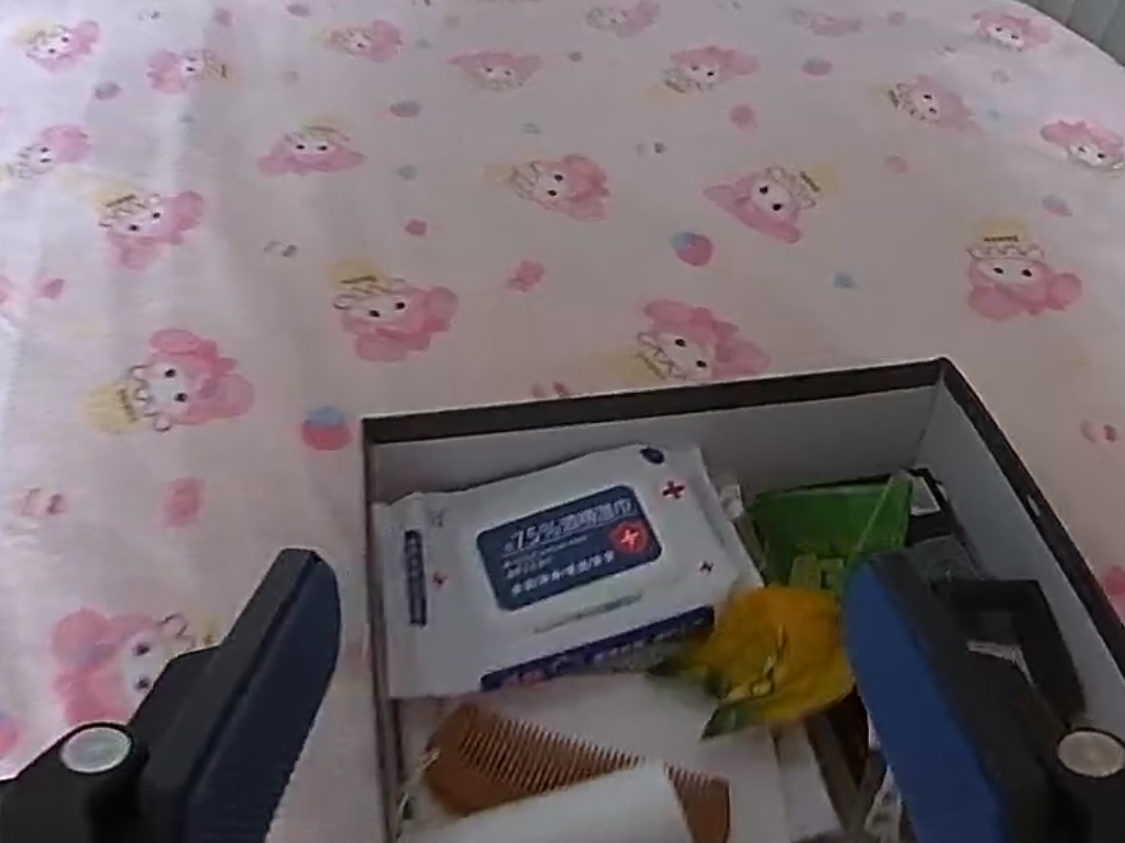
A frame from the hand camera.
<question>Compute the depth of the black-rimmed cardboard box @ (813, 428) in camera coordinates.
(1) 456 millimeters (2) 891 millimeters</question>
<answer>(1)</answer>
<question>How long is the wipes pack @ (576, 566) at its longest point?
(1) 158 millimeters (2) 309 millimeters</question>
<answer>(1)</answer>
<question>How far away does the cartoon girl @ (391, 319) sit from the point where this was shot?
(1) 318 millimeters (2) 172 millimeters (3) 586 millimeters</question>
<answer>(3)</answer>
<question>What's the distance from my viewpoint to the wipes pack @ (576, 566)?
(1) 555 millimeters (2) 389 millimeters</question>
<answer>(2)</answer>
